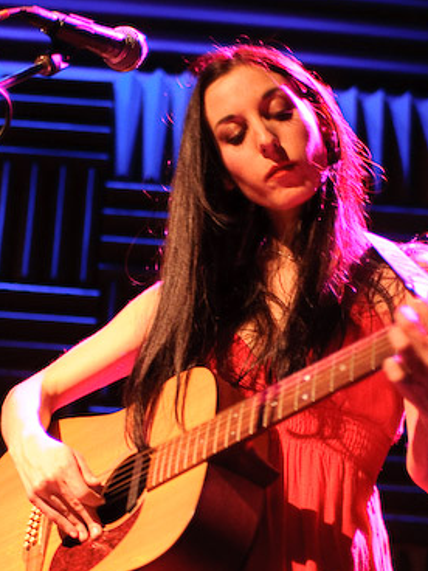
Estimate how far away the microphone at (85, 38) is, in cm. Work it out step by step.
Edge pixels: (28, 23), (147, 48)
True size across the line of sight ≈ 23.2 cm
Size in pixels = sqrt((147 - 28)^2 + (48 - 23)^2) = 122 px
Focal length ≈ 1130 px
Depth = focal length * true size / size in pixels = 1130 * 23.2 / 122 = 214.9 cm
